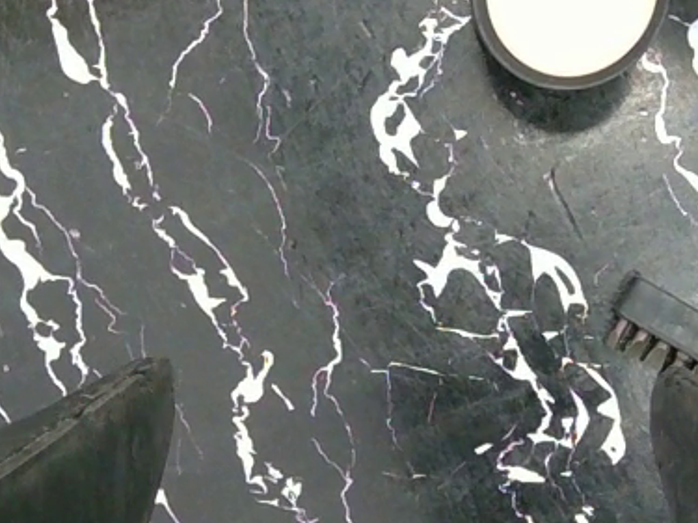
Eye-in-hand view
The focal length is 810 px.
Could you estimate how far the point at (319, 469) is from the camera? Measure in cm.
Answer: ~29.1 centimeters
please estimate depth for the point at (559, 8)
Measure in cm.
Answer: ~21.6 centimeters
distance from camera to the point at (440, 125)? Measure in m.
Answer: ~0.276 meters
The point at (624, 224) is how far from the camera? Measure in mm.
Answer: ~261 millimeters
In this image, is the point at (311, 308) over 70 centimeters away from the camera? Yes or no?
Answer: No
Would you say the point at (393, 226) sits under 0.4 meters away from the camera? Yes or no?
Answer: Yes
